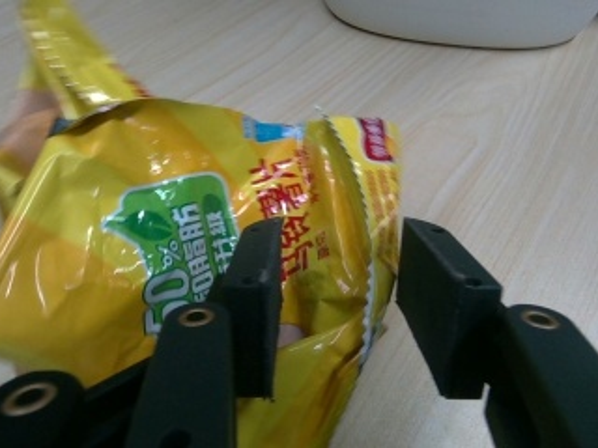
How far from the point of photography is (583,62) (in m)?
0.246

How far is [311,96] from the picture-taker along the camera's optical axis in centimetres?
22.6

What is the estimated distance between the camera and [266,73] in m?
0.238

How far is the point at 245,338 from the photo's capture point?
0.071 m

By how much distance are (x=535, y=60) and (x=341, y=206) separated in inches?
8.91

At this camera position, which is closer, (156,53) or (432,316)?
(432,316)

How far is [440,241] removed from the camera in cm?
8.7

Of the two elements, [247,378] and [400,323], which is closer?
[247,378]

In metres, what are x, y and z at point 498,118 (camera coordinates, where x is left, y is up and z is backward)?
(-0.106, 0.056, -0.214)

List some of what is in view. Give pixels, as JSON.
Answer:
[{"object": "snack bag", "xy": [191, 243]}]

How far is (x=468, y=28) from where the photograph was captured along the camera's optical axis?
236 millimetres

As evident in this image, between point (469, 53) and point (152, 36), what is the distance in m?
0.202

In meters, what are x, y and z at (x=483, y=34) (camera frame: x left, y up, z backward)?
(-0.109, 0.112, -0.237)

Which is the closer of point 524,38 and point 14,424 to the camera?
point 14,424

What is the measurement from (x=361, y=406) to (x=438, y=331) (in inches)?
2.52

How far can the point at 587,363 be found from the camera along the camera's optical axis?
2.28 inches

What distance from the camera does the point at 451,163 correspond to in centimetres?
19.6

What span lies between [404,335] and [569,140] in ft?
0.469
